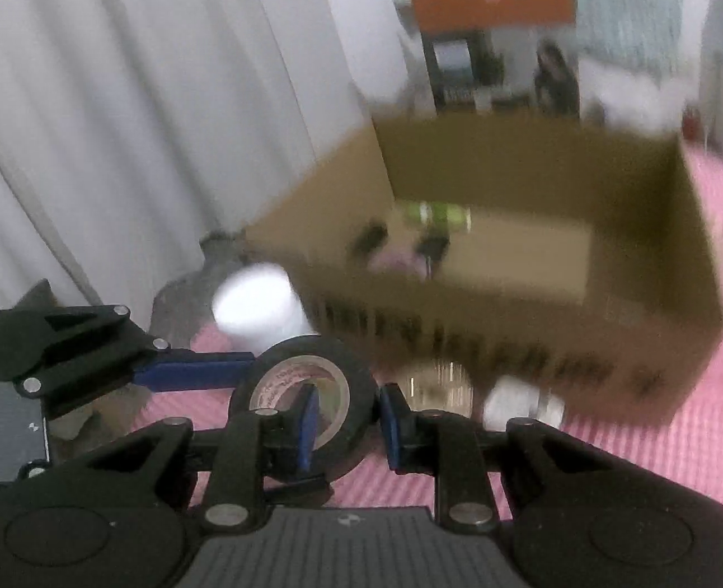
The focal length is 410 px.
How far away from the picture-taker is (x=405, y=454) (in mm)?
93

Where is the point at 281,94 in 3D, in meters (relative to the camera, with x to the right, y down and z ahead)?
(-0.269, -0.685, 1.320)

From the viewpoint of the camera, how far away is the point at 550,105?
3.271 feet

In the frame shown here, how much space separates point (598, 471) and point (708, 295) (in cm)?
17.5

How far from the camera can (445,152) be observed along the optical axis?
0.397 metres

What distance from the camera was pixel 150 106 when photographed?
40.14 inches

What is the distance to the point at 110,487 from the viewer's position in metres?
0.056

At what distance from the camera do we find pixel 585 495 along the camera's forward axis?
57 millimetres

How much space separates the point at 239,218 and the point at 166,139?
375 mm

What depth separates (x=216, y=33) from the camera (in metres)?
1.069

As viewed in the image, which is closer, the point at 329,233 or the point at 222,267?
the point at 329,233

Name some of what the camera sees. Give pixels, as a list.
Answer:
- cardboard box (689, 271)
- checked cloth (717, 444)

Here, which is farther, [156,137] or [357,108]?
[357,108]

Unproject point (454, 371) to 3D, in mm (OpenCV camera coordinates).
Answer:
(58, 48, 259)

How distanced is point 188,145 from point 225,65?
0.284 meters

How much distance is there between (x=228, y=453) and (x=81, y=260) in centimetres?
113.3

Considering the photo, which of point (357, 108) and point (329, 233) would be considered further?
point (357, 108)

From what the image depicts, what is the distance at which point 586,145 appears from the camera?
319 millimetres
